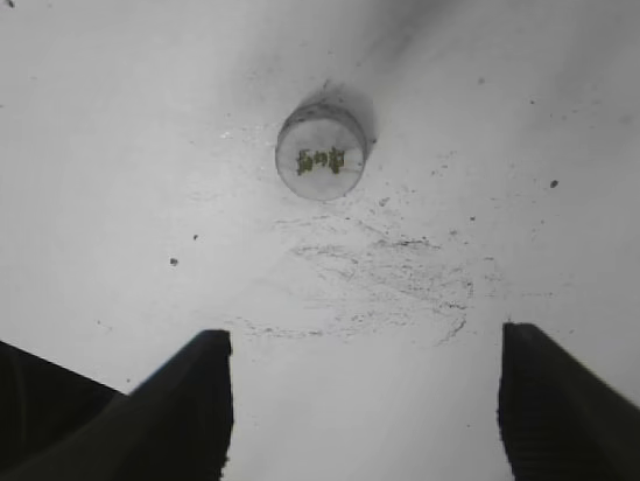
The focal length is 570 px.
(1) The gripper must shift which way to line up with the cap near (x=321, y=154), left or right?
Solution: left
